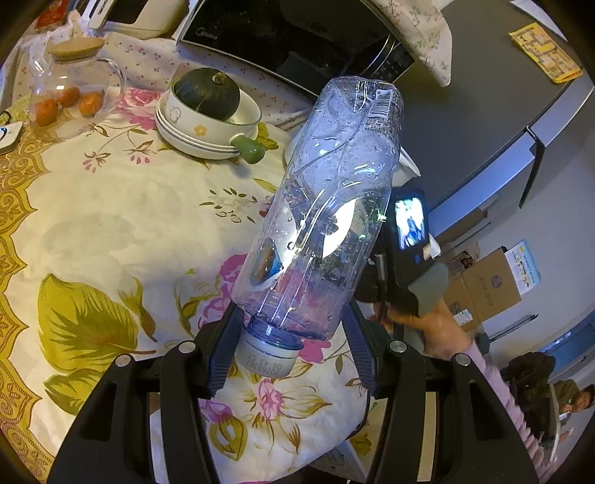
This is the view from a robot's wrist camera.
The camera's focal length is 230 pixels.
- Can you tell how much farther the camera is from point (226, 195) than from point (131, 341)? Measure in cm.
- 15.4 cm.
- Find the distance between point (297, 59) and point (208, 166). Measure in cm.
- 28.1 cm.
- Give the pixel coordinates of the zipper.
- Not in view.
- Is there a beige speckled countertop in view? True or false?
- False.
